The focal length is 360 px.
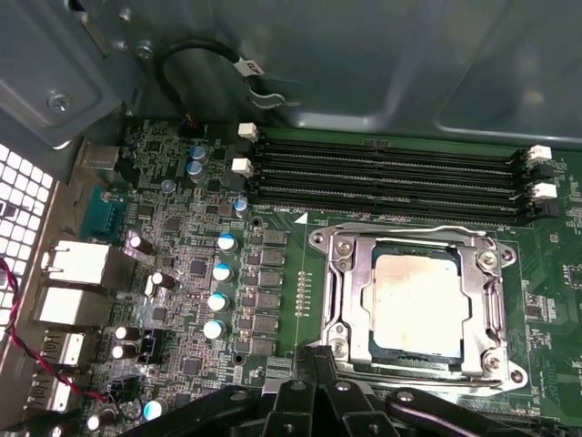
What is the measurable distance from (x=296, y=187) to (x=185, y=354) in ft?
0.321

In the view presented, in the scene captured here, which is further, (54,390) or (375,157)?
(375,157)

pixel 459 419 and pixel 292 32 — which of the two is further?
pixel 292 32

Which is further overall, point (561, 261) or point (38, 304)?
point (561, 261)

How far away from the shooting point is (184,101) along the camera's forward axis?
18.9 cm

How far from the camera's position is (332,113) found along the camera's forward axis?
194mm

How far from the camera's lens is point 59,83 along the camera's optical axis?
0.126m

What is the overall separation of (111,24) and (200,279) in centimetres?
11.4

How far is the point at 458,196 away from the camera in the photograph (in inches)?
7.30

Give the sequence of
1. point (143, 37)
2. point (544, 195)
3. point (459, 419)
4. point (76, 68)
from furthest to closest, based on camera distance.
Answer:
1. point (544, 195)
2. point (143, 37)
3. point (76, 68)
4. point (459, 419)

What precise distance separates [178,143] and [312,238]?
0.304 ft

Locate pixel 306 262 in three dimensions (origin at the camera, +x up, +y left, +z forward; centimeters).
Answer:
(-1.9, -0.8, 17.9)

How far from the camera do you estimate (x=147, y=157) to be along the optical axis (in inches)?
7.83

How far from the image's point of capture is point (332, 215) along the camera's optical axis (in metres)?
0.187

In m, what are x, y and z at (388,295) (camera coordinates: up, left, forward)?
(-0.033, -0.046, 0.167)

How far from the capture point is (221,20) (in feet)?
0.466

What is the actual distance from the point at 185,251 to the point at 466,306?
0.137 meters

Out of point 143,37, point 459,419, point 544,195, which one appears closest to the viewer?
point 459,419

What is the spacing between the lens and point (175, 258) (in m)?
0.181

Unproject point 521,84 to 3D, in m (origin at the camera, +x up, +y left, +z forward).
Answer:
(0.061, -0.102, 0.156)

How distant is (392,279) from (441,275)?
2.3 centimetres

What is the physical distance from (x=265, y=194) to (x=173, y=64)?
7.4cm

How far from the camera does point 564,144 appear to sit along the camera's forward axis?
193 mm
